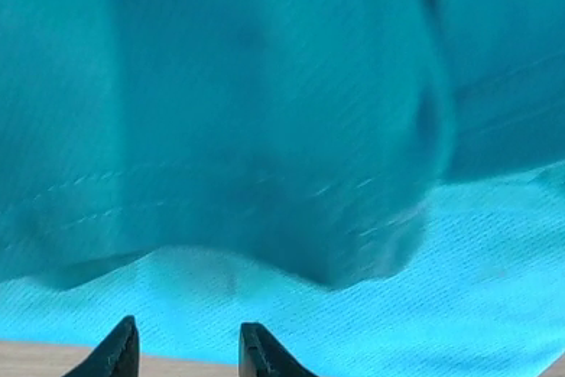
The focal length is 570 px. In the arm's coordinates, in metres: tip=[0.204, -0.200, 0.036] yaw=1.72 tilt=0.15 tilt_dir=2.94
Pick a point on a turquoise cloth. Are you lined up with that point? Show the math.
Turquoise cloth: at (369, 136)
Where the gripper would land: (190, 296)
Error right in the image ~ 0.025 m
Error up in the image ~ 0.072 m
Image right, in the arm's axes = (cos(yaw), sin(yaw)) = (cos(1.72), sin(1.72)) = (-0.149, 0.989)
Image up, in the arm's axes = (-sin(yaw), cos(yaw)) = (-0.989, -0.149)
Move = error right * image right + error up * image up = 0.025 * (-0.149, 0.989) + 0.072 * (-0.989, -0.149) = (-0.075, 0.014) m
Goal = tip + move = (0.204, -0.200) + (-0.075, 0.014) = (0.129, -0.186) m
Length of the move = sqrt((-0.075)**2 + 0.014**2) = 0.076 m
Lined up (within 0.02 m)? 0.076 >= 0.02, so no
